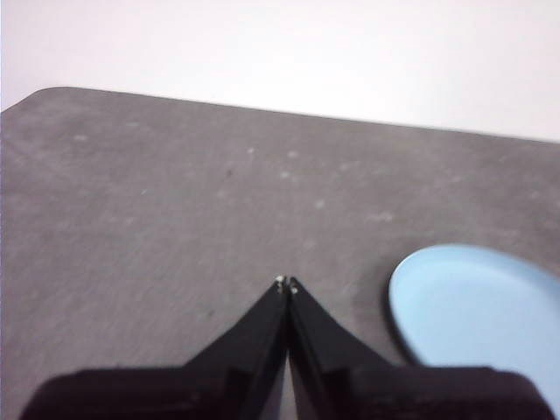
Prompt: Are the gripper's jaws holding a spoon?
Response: No, the gripper isn't holding a spoon.

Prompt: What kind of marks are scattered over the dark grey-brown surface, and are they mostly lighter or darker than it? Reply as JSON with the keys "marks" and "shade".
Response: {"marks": "small specks and smudges", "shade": "lighter"}

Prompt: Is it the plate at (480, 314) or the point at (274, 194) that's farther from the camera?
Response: the point at (274, 194)

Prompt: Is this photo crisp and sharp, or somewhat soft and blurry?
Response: The photo is somewhat soft and blurry.

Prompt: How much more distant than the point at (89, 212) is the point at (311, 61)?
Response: approximately 32.6 cm

